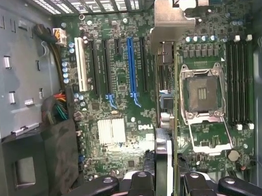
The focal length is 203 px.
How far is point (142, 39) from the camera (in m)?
0.329
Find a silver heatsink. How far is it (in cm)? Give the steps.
Location: (111, 131)
Edges: (98, 132), (124, 130)
Size in the image = sqrt((124 - 98)^2 + (132 - 130)^2) = 26 px
Actual size ≈ 4.4 cm
Distance from the camera = focal length * actual size / size in the image = 203 * 4.4 / 26 = 34.4 cm
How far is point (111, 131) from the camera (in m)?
0.342
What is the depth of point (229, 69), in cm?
34.2
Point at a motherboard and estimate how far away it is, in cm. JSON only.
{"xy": [120, 101], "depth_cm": 34.1}
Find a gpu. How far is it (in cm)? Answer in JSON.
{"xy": [164, 149], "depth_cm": 13.4}
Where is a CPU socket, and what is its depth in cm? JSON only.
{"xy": [201, 93], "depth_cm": 34.5}
